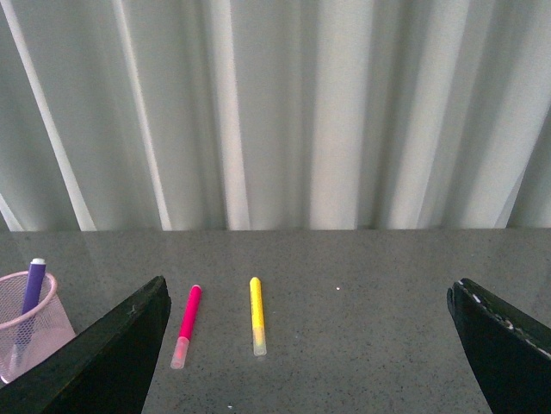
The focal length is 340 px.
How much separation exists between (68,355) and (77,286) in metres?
0.55

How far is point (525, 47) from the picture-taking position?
513mm

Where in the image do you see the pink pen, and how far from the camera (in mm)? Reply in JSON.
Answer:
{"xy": [188, 324], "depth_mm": 447}

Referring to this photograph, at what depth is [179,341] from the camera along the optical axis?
0.42 metres

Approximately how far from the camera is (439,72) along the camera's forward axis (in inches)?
20.25

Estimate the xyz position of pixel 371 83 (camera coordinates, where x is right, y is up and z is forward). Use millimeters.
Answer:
(154, 206, 550)

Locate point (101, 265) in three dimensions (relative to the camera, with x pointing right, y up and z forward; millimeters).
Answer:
(-299, -92, 583)

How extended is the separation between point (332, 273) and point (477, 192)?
0.34 metres

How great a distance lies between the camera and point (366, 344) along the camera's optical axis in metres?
0.43

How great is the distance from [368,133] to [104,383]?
58.0 cm

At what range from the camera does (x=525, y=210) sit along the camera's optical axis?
0.67m

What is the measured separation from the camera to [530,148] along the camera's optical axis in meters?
0.58

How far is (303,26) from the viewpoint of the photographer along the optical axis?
20.20 inches

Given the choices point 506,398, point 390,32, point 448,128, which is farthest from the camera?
point 448,128

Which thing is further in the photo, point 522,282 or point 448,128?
point 448,128

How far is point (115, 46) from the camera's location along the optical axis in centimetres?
52.5

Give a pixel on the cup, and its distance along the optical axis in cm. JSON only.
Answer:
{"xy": [27, 324], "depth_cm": 34.2}

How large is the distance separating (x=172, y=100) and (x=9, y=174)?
348 millimetres

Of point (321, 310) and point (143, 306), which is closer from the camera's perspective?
point (143, 306)
